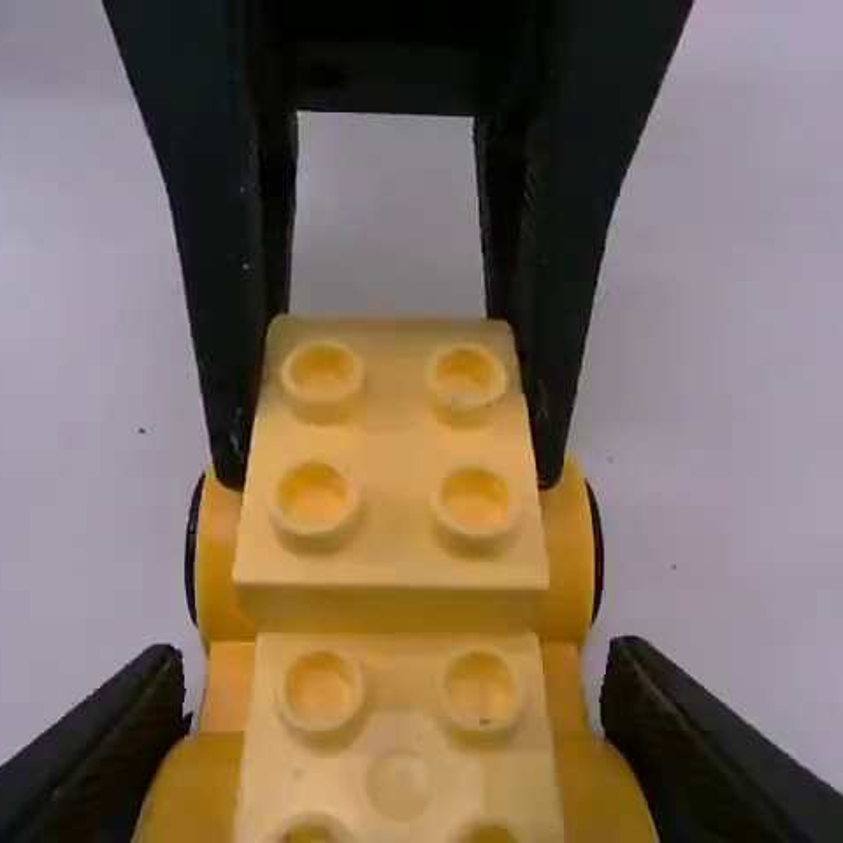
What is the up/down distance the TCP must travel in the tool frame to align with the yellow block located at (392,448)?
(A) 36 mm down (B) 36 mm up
B
